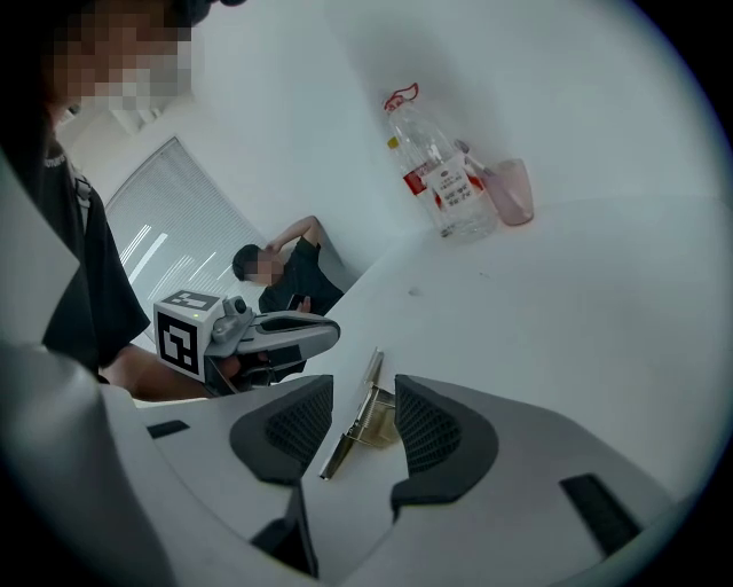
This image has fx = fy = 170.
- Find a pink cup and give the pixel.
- (513, 193)
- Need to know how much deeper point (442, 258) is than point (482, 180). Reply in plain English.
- Point (442, 258) is farther by 9.2 cm.
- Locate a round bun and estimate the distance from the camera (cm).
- I can't answer that: there isn't a round bun in the photo.
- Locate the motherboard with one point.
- I can't tell, because I don't see any motherboard.
